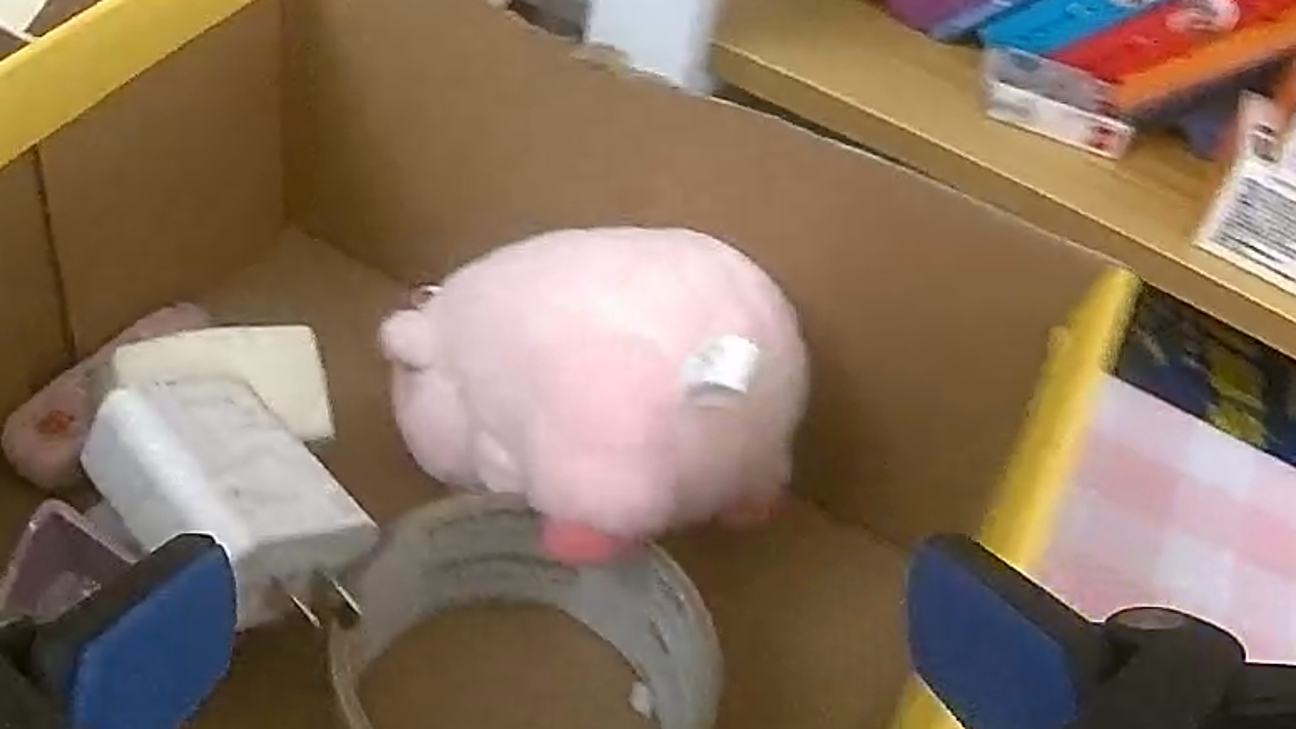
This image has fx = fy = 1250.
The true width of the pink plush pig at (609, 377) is 99 mm.
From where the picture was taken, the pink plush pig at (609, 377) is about 256 mm away.
